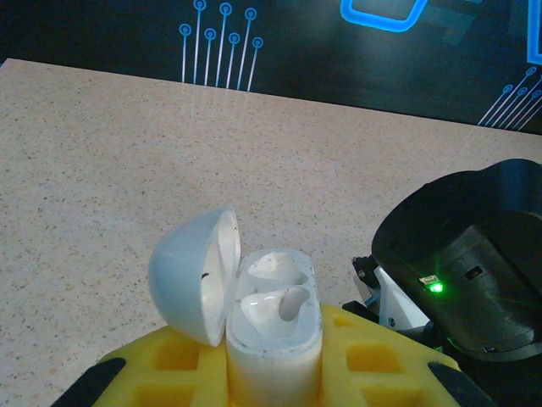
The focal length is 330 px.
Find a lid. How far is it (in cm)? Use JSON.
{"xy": [195, 260], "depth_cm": 6.4}
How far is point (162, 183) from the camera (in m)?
0.402
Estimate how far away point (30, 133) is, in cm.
40.5
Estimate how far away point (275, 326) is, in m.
0.070
